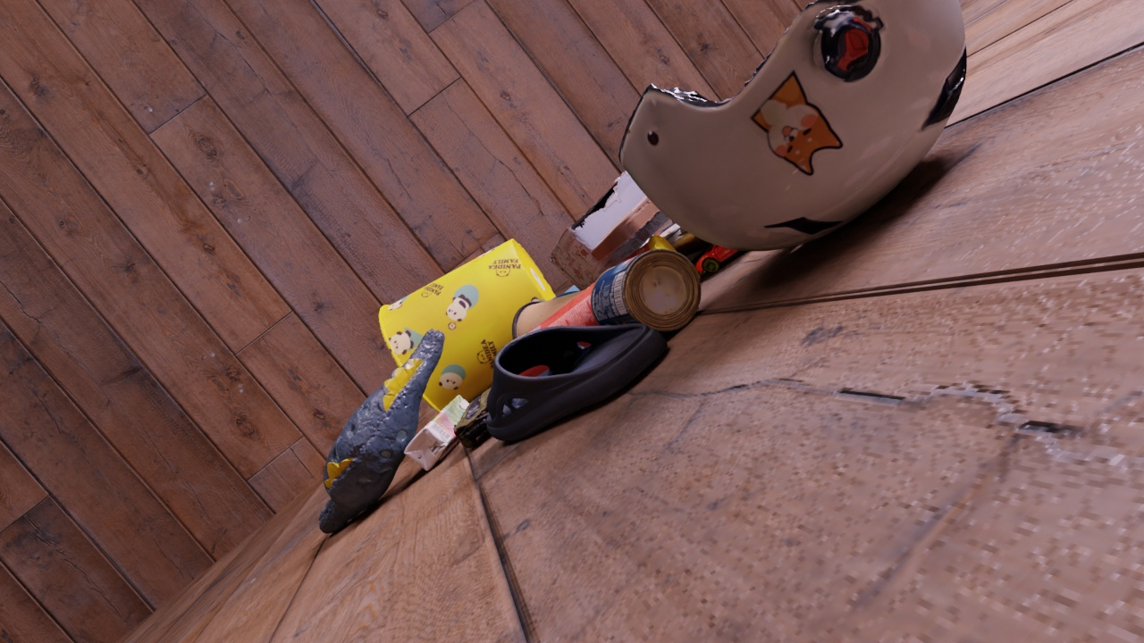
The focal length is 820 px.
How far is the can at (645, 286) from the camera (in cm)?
76.9
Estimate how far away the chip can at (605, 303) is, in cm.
89.5
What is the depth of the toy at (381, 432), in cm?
110.8
